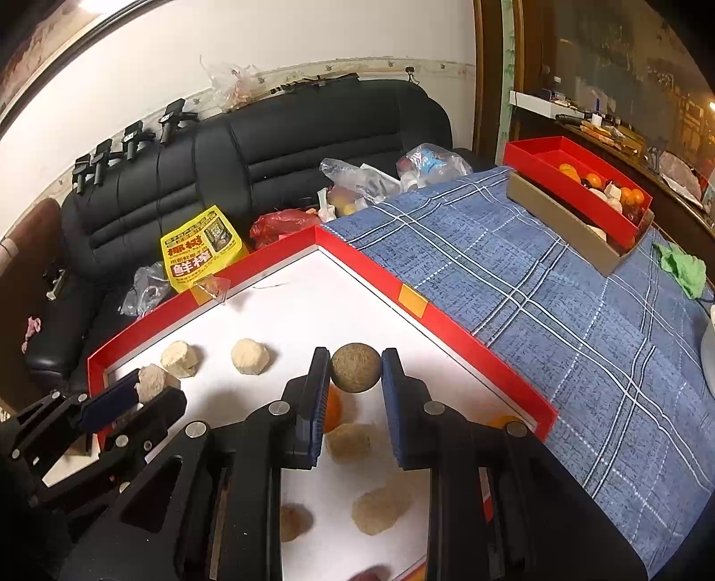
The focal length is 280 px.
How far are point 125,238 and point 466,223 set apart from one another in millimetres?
1186

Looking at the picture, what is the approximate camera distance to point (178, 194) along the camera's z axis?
83.9cm

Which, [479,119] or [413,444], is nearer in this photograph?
[413,444]

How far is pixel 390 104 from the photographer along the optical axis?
93.0cm

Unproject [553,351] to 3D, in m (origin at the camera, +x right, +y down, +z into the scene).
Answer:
(0.170, 0.052, 0.185)

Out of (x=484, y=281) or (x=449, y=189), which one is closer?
(x=484, y=281)

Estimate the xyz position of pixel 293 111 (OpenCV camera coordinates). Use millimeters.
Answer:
(-226, -681, 862)

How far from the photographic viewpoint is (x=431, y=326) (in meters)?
0.20

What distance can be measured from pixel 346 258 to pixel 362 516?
8.11 inches

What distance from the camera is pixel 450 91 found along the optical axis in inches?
43.30

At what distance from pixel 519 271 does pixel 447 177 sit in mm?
645

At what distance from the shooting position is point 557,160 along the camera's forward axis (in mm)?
375

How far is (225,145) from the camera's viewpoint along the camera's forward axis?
0.83m

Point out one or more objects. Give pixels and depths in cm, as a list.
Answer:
- brown speckled ball [355, 368]: 10.9 cm
- blue plaid worktop [559, 313]: 21.0 cm

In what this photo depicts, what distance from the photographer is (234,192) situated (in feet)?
2.95

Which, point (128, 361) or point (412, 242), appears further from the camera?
point (412, 242)

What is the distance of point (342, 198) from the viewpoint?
2.687ft

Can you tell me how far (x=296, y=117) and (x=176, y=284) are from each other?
735 millimetres
